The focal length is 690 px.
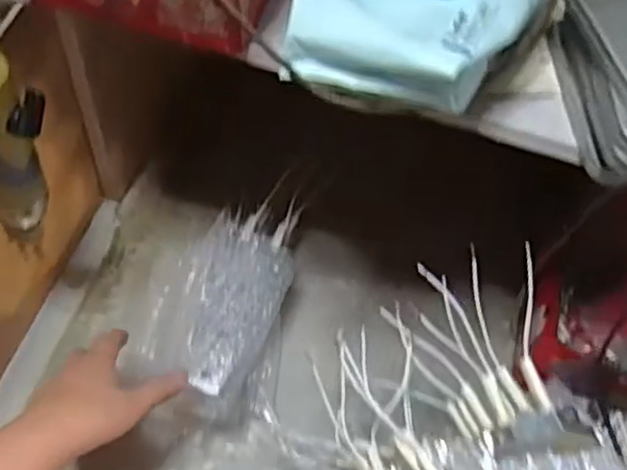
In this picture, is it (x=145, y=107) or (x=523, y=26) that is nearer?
(x=523, y=26)

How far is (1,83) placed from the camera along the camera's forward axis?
40.6 cm

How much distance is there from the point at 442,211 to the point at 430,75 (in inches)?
13.62

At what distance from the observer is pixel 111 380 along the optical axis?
0.446 metres

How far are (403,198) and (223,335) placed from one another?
23.4 centimetres

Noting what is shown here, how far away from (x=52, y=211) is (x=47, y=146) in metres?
0.069

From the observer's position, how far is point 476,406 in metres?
0.432

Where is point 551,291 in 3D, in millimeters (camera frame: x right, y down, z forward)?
(201, 50, 593)

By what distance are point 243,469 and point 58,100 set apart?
33.2 cm

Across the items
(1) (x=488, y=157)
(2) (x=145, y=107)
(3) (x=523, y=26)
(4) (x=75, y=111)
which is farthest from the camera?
(2) (x=145, y=107)

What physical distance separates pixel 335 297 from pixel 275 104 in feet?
0.695

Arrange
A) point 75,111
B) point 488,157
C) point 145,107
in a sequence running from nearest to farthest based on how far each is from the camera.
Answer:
point 75,111
point 488,157
point 145,107

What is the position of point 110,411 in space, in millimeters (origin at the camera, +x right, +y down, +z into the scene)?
(-130, 113, 427)

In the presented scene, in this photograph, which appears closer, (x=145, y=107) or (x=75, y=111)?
(x=75, y=111)

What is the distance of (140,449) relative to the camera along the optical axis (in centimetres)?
56.2

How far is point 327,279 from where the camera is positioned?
2.209ft

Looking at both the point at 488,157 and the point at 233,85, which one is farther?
the point at 233,85

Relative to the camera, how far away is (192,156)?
749mm

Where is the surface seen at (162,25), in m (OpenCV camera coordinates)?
(-0.085, -0.115, 0.397)

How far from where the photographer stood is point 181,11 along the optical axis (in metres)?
0.388

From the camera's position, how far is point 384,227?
0.687 m

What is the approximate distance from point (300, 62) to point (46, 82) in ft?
0.843

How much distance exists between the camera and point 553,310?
0.586 m
